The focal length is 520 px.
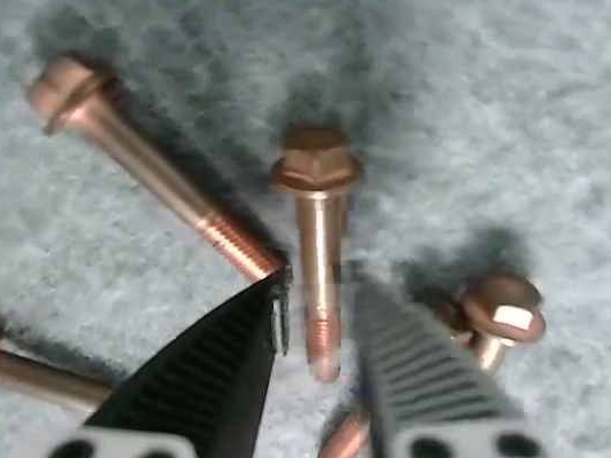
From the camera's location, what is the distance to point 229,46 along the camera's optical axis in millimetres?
106

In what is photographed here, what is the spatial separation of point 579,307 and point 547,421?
0.136 feet

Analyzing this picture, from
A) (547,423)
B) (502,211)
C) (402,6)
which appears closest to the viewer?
(402,6)

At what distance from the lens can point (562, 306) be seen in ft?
0.44

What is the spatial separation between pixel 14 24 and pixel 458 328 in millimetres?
123

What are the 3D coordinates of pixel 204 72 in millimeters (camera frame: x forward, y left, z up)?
(109, 22, 33)

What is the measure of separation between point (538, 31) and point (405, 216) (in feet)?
0.16

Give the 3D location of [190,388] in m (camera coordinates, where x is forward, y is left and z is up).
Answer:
(0.091, 0.020, -0.028)

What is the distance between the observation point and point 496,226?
125 mm

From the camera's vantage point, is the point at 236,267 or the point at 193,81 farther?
the point at 236,267

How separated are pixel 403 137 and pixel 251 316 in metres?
0.05

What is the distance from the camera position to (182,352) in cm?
9.8

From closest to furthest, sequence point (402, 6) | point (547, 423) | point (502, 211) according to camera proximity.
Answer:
point (402, 6) → point (502, 211) → point (547, 423)

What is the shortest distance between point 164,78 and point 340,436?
11.2 centimetres

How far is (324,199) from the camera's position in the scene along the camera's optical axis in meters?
0.11

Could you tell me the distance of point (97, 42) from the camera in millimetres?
107

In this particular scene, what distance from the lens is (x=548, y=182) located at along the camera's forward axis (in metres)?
0.12

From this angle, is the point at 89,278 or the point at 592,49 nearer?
the point at 592,49

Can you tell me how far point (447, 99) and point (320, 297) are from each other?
0.06 m

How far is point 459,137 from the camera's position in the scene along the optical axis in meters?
0.12

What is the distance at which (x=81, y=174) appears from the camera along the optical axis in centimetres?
12.2

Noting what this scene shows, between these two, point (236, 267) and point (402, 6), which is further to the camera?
point (236, 267)

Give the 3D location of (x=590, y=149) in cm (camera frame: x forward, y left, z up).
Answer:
(11.5, -6.4, 1.8)
